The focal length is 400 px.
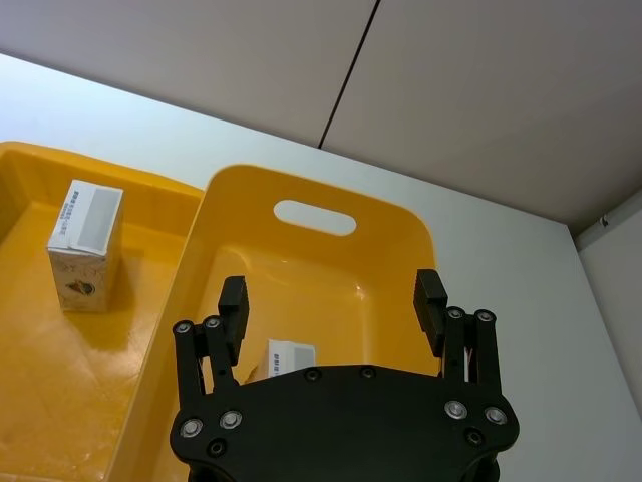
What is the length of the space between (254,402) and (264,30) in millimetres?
410

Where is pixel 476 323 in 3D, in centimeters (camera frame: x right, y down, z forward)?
(5.9, 3.2, 15.0)

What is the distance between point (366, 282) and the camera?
1.440ft

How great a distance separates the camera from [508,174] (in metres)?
0.578

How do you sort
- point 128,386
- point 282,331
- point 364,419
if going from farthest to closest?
point 282,331 > point 128,386 > point 364,419

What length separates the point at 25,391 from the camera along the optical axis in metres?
0.286

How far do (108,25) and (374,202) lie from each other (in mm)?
349

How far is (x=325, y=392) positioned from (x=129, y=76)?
0.492m

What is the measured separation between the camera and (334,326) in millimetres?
408

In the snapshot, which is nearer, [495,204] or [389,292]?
[389,292]

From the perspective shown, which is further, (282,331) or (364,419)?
(282,331)

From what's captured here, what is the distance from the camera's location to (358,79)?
0.463 m

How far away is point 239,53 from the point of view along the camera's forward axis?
442 millimetres

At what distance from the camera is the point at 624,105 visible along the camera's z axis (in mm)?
480

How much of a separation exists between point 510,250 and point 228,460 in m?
0.561

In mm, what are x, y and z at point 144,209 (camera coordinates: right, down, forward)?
(-165, -28, 365)

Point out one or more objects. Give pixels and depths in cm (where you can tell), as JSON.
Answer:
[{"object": "carton", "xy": [292, 353]}, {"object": "basket", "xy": [312, 185], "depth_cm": 34.7}]

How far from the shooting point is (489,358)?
0.457ft
